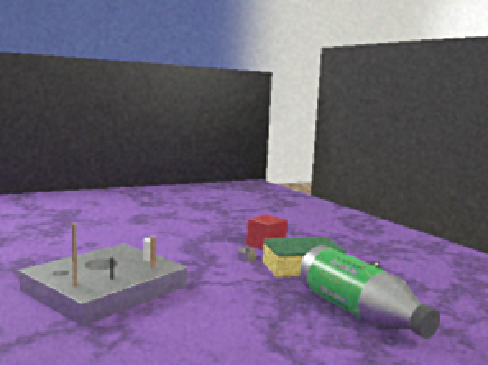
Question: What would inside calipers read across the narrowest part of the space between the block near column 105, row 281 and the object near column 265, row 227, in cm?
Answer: 17.8

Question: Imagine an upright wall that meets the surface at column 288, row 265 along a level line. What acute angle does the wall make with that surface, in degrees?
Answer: 1

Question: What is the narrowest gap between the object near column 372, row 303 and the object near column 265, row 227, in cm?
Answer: 14.6

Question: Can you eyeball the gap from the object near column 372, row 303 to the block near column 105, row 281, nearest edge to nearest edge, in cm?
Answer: 13.8

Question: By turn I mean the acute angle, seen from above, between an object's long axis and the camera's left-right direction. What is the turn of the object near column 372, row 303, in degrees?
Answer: 58

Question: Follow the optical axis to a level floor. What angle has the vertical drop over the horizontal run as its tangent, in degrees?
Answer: 11

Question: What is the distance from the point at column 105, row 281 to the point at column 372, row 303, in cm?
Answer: 28.9

